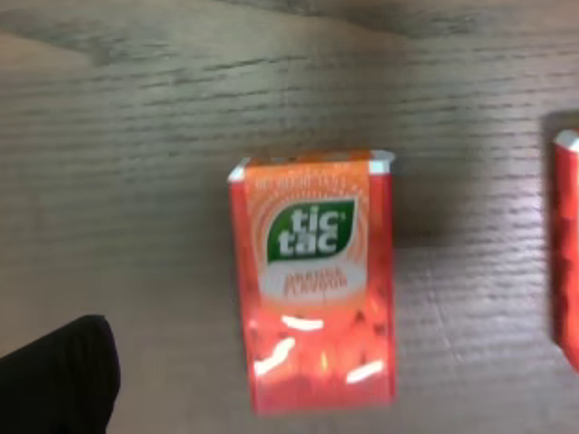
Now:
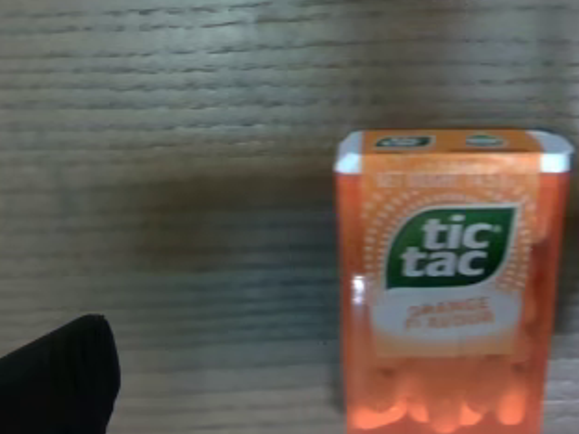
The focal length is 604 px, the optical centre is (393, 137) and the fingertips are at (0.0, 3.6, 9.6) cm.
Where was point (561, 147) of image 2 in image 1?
[387, 156]
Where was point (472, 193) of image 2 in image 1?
[322, 191]
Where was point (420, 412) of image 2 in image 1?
[300, 356]
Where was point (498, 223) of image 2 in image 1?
[343, 211]
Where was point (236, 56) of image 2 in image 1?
[162, 107]
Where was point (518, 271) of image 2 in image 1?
[361, 247]
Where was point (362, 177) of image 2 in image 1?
[246, 183]
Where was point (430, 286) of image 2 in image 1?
[299, 260]
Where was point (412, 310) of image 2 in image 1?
[288, 278]
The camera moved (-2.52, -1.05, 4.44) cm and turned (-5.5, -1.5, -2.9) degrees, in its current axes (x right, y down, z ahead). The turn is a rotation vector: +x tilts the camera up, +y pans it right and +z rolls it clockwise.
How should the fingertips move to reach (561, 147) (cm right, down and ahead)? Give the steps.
Same point in image 1: (387, 156)
Lens distortion: small
With the camera's turn undone = (387, 156) rotated by (5.5, 1.5, 2.9) degrees = (403, 98)
Shift in x = 403 - 561 = -158 px
Pixels from centre = 403 - 393 = 10 px
Depth = (focal length * move right - pixels from centre * move ahead) / shift = (604 * (-2.52) - 10 * 4.44) / (-158) = (-1522.08 - 44.4) / (-158) = -1566.48 / (-158) = 9.9 cm
Right of the camera = (x - centre x) * depth / focal length = (561 - 393) * 9.9 / 604 = 2.8 cm
Down from the camera = (y - centre y) * depth / focal length = (147 - 137) * 9.9 / 604 = 0.2 cm
Offset = (right, down, depth) - fingertips = (2.8, 0.2, 9.9) - (0.0, 3.6, 9.6) = (2.8, -3.4, 0.3) cm
Is that point where the fingertips would close? no
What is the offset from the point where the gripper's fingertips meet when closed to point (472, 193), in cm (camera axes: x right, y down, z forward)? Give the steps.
Same point in image 1: (322, 191)
Lens distortion: small
With the camera's turn undone = (322, 191) rotated by (5.5, 1.5, 2.9) degrees = (337, 130)
Shift in x = 337 - 472 = -135 px
Pixels from centre = 337 - 393 = -56 px
Depth = (focal length * move right - pixels from centre * move ahead) / shift = (604 * (-2.52) - (-56) * 4.44) / (-135) = (-1522.08 - (-248.64)) / (-135) = -1273.44 / (-135) = 9.4 cm
Right of the camera = (x - centre x) * depth / focal length = (472 - 393) * 9.4 / 604 = 1.2 cm
Down from the camera = (y - centre y) * depth / focal length = (193 - 137) * 9.4 / 604 = 0.9 cm
Offset = (right, down, depth) - fingertips = (1.2, 0.9, 9.4) - (0.0, 3.6, 9.6) = (1.2, -2.7, -0.2) cm
Is that point where the fingertips would close? no
